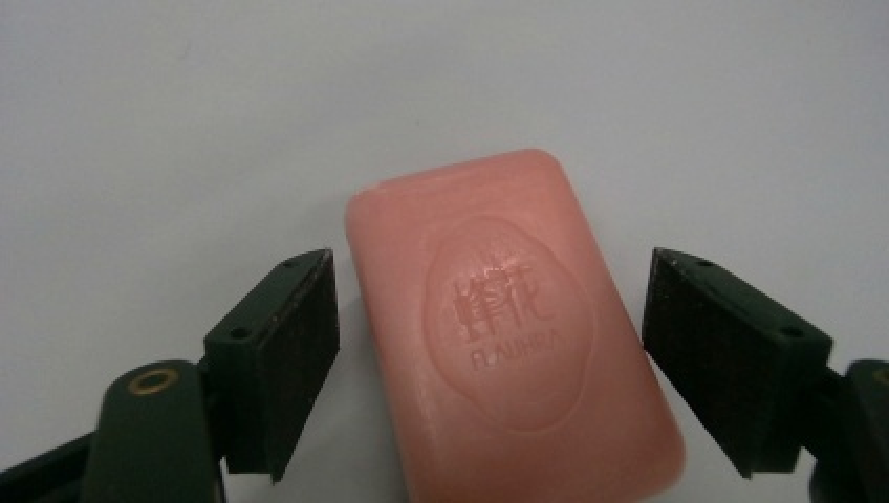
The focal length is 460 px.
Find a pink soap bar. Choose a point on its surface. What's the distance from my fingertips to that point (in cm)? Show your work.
Where the fingertips would meet: pixel (483, 282), depth ≈ 11.4 cm
Pink soap bar: pixel (531, 418), depth ≈ 8.4 cm
Ahead = object depth − fingertip depth = 8.4 − 11.4 = -3.0 cm
Right of the fingertips ≈ 0.6 cm
Down from the fingertips ≈ 2.3 cm
Distance = √(ahead² + right² + down²) = √((-3.0)² + 0.6² + 2.3²) = 3.8 cm
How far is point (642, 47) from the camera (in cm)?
15.7
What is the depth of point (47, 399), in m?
0.108
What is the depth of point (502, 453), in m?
0.082
